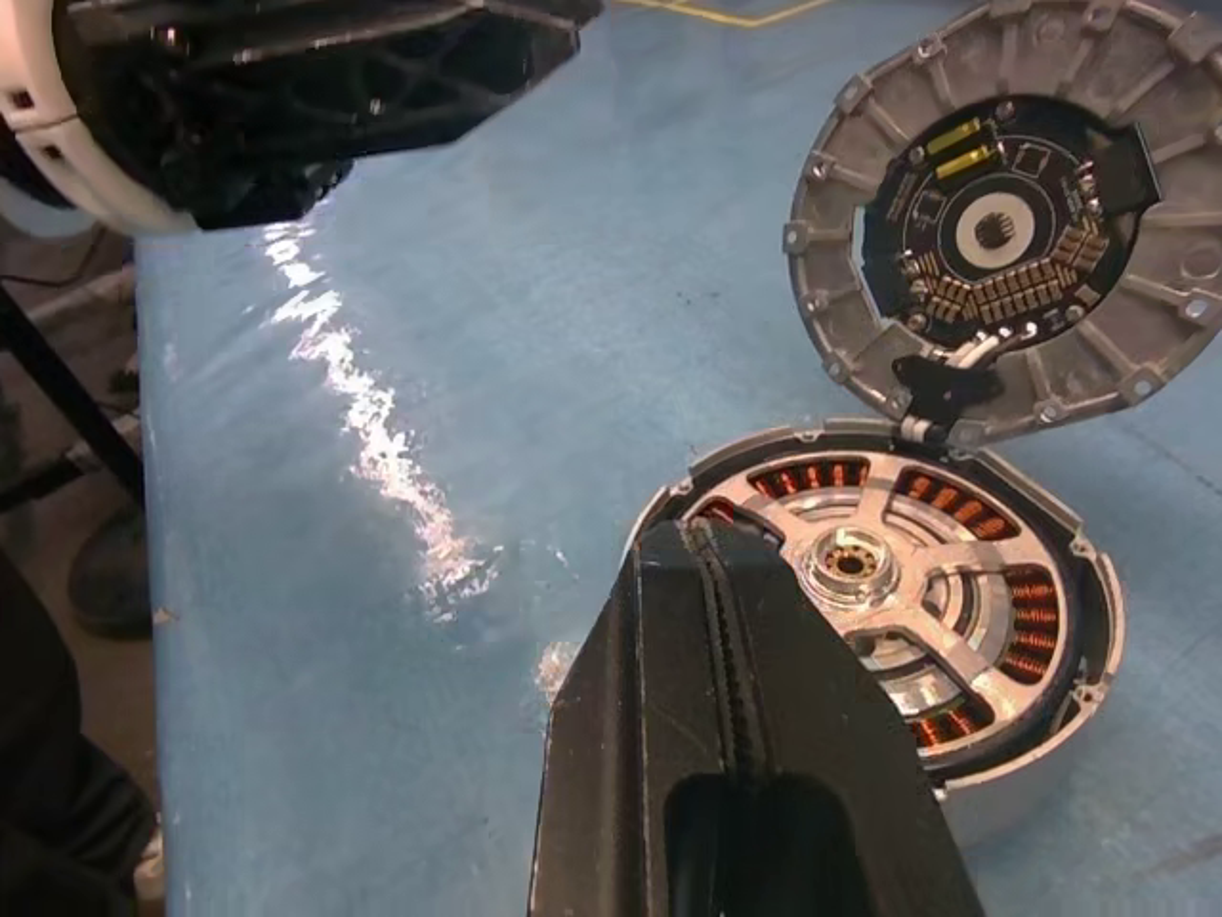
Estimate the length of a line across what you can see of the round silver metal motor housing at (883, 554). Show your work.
Actual span ≈ 9.0 cm
Endpoints: (755, 436), (1080, 736)
Span in the image = √((1080 − 755)² + (736 − 436)²) = 442 px
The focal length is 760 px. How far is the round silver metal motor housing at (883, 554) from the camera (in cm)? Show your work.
Depth = focal length × actual span ÷ span in the image = 760 × 9.0 ÷ 442 = 15.5 cm
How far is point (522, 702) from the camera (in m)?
0.187
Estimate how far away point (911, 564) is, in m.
0.153
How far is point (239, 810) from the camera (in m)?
0.181
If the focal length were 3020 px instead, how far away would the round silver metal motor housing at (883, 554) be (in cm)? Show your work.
Depth = focal length × actual span ÷ span in the image = 3020 × 9.0 ÷ 442 = 61.5 cm
